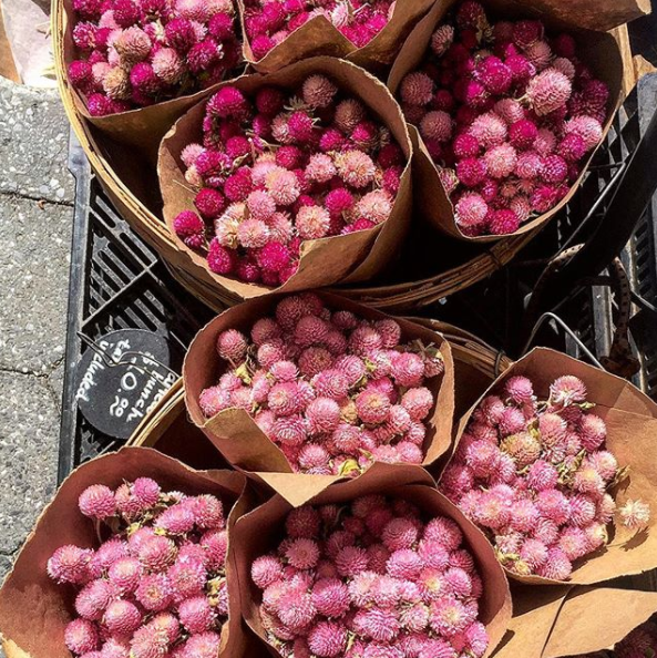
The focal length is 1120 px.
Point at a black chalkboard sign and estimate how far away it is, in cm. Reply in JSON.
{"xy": [123, 380], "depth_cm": 78.3}
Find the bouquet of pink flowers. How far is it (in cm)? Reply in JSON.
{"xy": [321, 386], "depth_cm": 68.2}
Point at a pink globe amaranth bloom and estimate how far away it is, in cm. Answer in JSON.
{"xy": [296, 610], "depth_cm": 64.9}
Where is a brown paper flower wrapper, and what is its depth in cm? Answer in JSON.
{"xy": [245, 428], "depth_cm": 64.1}
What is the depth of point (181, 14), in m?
0.743
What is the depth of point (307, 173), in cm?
70.8
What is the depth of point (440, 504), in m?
0.679
